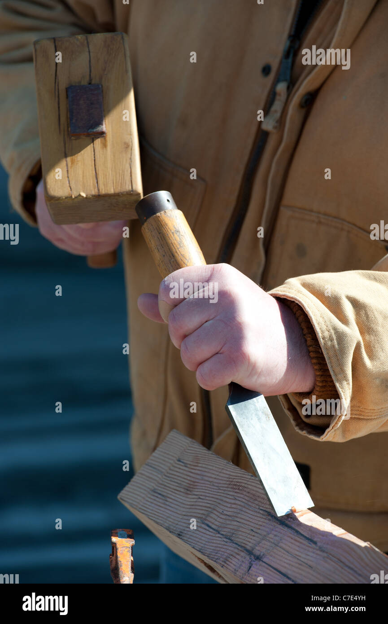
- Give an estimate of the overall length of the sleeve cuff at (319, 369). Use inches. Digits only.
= 5.5
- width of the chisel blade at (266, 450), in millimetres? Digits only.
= 43
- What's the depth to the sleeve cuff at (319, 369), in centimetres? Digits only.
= 105.4
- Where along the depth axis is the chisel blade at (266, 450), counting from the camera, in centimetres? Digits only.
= 103.4
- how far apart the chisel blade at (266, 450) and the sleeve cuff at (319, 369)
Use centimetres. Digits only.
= 10.6
